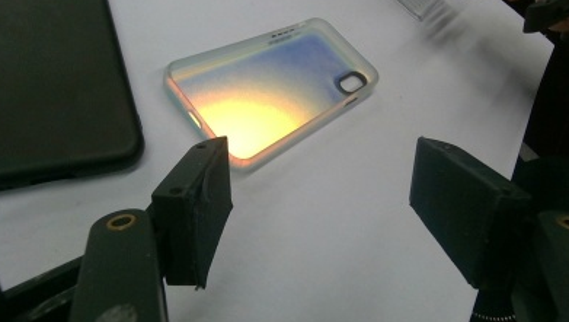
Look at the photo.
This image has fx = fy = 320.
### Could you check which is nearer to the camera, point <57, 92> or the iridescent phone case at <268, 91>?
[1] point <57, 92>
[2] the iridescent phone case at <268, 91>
1

